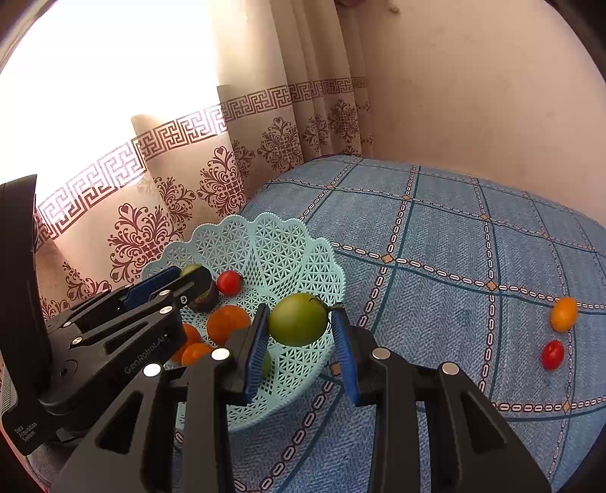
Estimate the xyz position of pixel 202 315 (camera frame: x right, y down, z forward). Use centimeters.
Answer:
(-10.5, 6.9, 22.6)

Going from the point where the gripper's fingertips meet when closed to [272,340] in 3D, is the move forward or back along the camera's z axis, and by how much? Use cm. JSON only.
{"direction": "forward", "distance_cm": 6.4}

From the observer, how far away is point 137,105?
24.8 centimetres

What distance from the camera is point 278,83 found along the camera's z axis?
1.302ft

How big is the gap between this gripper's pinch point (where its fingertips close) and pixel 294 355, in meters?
0.063

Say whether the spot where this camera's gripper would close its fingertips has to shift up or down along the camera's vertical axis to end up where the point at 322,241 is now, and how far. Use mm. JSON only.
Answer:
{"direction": "up", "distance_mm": 44}

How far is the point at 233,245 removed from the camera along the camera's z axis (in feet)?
0.845

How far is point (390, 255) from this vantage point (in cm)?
24.3

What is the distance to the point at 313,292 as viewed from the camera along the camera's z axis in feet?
0.662

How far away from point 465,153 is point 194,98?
40.26 inches

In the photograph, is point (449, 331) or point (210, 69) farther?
point (210, 69)

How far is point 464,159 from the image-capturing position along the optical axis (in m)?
0.783

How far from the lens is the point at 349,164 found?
449 mm

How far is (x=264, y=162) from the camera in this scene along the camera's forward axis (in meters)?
0.522

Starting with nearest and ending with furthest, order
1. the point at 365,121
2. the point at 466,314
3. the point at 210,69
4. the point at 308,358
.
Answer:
1. the point at 308,358
2. the point at 466,314
3. the point at 210,69
4. the point at 365,121

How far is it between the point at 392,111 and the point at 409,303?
96.0cm

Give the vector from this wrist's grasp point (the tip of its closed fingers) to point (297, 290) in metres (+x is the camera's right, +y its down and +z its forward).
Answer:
(-0.005, 0.001, 0.088)

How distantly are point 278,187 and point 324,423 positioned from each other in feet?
1.151

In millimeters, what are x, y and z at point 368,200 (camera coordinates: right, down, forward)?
(97, -71, 319)

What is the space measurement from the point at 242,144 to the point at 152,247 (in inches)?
13.00

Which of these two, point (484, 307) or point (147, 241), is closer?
point (484, 307)

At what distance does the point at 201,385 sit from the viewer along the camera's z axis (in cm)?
6.0

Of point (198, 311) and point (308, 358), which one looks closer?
point (308, 358)

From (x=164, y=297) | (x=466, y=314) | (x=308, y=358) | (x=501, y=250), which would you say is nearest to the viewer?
(x=164, y=297)

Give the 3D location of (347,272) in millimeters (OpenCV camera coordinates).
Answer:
(49, 23, 238)

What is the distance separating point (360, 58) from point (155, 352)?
1073 mm

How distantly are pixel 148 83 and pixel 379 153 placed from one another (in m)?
1.003
